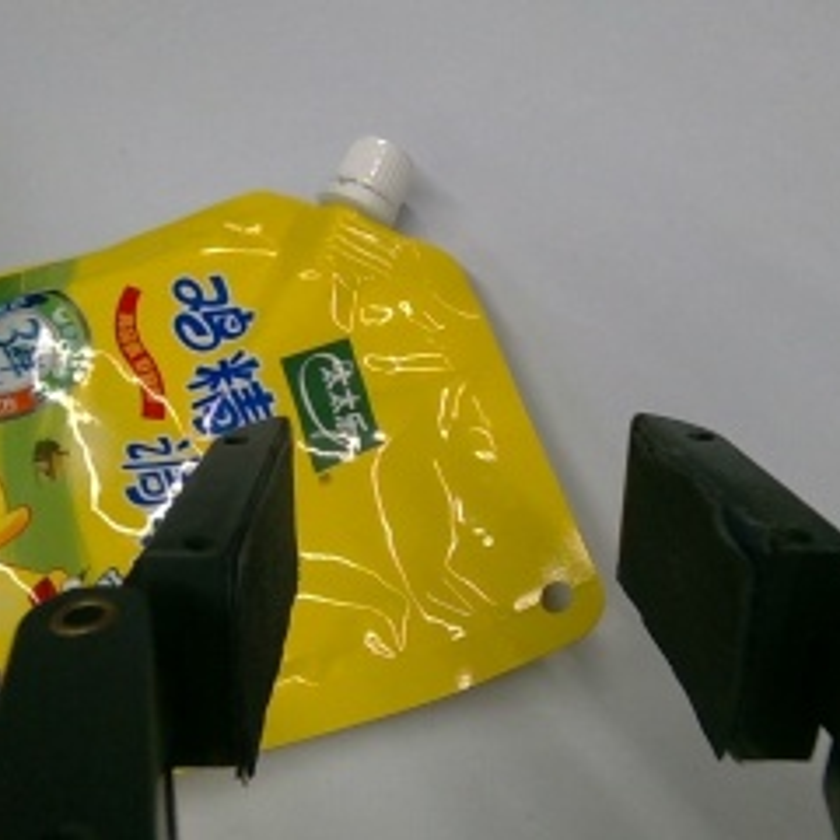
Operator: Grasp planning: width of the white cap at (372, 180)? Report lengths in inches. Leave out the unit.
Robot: 0.7
